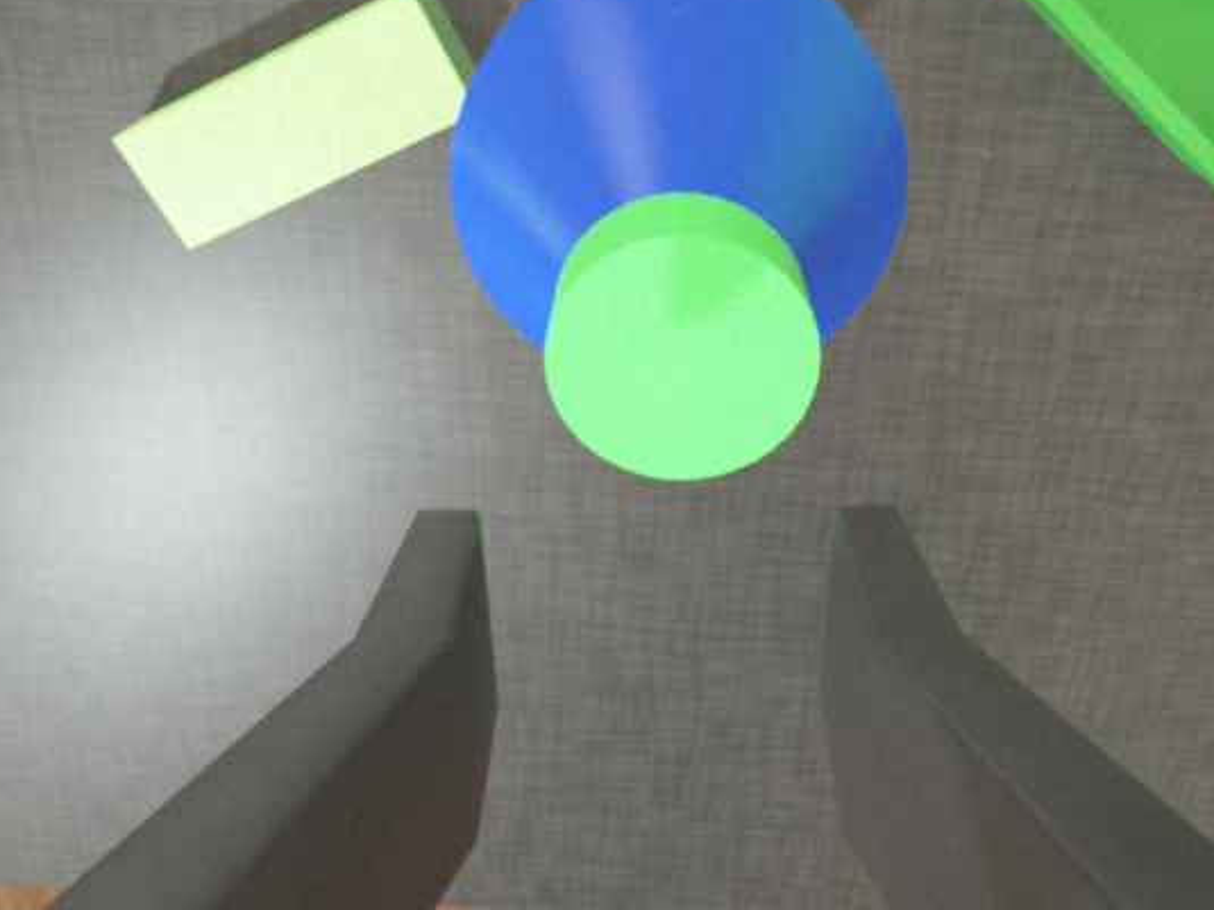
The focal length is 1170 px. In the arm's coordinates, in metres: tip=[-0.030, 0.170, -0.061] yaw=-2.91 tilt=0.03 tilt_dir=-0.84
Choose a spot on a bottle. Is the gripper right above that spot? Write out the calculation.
Bottle: pixel (663, 110)
Going straight down, the gripper lands at: (660, 429)
Error right in the image ≈ 0.000 m
Error up in the image ≈ 0.028 m
Image right, in the arm's axes = (cos(yaw), sin(yaw)) = (cos(-2.91), sin(-2.91)) = (-0.973, -0.230)
Image up, in the arm's axes = (-sin(yaw), cos(yaw)) = (0.230, -0.973)
Move = error right * image right + error up * image up = 0.000 * (-0.973, -0.230) + 0.028 * (0.230, -0.973) = (0.006, -0.027) m
Goal = tip + move = (-0.030, 0.170) + (0.006, -0.027) = (-0.024, 0.143) m
Distance to move = sqrt(0.006^2 + (-0.027)^2) = 0.028 m
Lined up (within 0.02 m)? 0.028 >= 0.02, so no
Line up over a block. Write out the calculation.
Block: pixel (302, 114)
Going straight down, the gripper lands at: (660, 429)
Error right in the image ≈ -0.088 m
Error up in the image ≈ -0.009 m (measured parallel to the ground, though from here the point appears above the landing spot)
Image right, in the arm's axes = (cos(yaw), sin(yaw)) = (cos(-2.91), sin(-2.91)) = (-0.973, -0.230)
Image up, in the arm's axes = (-sin(yaw), cos(yaw)) = (0.230, -0.973)
Move = error right * image right + error up * image up = -0.088 * (-0.973, -0.230) + (-0.009) * (0.230, -0.973) = (0.084, 0.029) m
Goal = tip + move = (-0.030, 0.170) + (0.084, 0.029) = (0.054, 0.199) m
Distance to move = sqrt(0.084^2 + 0.029^2) = 0.089 m
Already lined up (within 0.02 m)? 0.089 >= 0.02, so no
